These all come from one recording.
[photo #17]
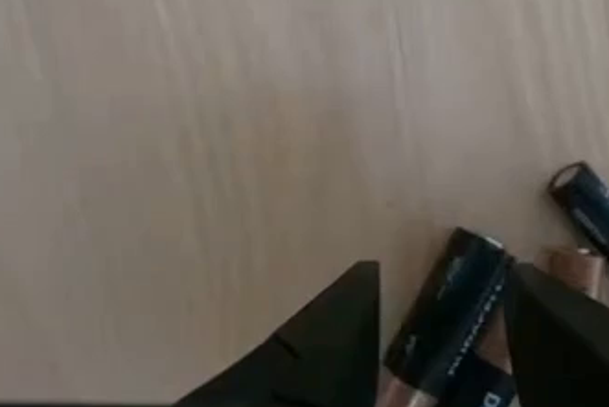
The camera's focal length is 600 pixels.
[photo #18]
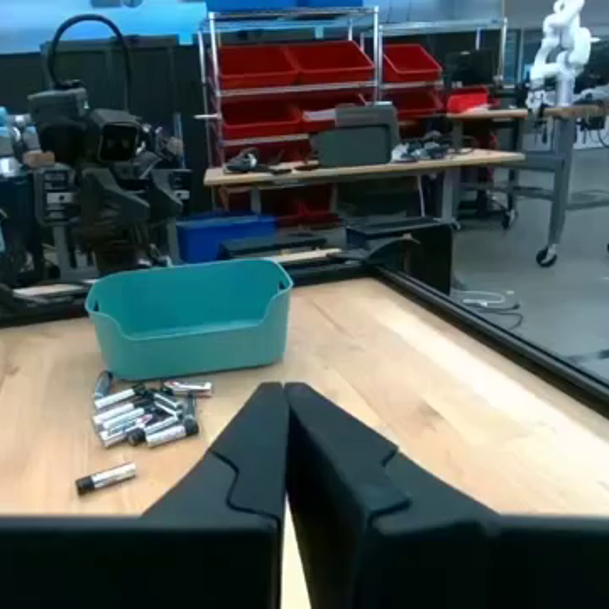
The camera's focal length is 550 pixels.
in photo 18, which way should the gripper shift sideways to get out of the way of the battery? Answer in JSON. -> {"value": "right"}
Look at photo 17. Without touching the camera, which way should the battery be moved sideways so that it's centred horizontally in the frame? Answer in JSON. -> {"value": "left"}
